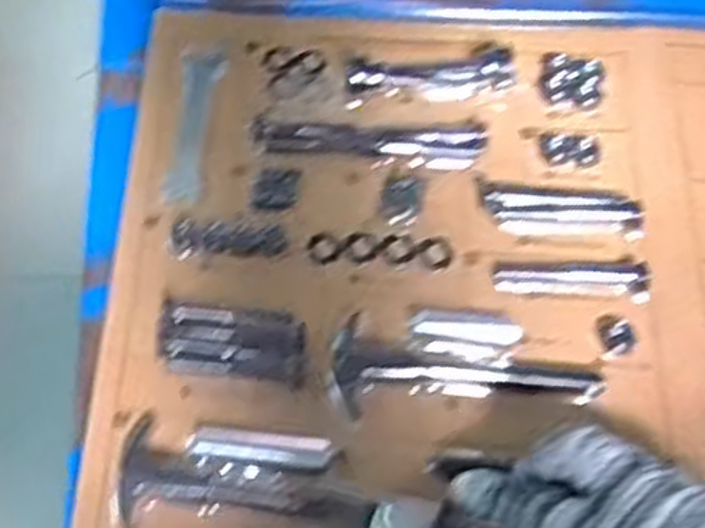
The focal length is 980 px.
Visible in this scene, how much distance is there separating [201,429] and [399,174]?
0.195 m

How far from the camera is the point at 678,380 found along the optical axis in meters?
0.554

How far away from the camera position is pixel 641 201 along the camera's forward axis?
594mm

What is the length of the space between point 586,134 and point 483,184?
7.4 cm

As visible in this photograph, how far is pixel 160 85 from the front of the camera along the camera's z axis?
609 millimetres

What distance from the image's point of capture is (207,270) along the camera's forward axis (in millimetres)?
558

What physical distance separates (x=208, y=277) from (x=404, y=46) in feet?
0.683

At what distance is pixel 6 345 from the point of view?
1.580 m

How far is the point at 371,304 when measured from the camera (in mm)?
558

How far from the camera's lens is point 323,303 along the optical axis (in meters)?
0.553

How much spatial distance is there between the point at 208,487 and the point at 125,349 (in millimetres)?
90

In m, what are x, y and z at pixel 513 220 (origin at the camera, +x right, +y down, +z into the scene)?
(0.090, -0.026, 0.596)

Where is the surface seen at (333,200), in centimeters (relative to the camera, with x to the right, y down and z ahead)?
(-1.2, -3.8, 58.3)

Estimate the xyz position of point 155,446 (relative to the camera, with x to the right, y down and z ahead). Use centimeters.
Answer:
(-10.3, 9.5, 50.7)

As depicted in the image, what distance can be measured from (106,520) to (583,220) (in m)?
0.315

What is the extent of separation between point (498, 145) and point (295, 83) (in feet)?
0.429

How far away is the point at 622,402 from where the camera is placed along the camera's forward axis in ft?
1.785

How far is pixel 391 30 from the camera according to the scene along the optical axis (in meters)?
0.653
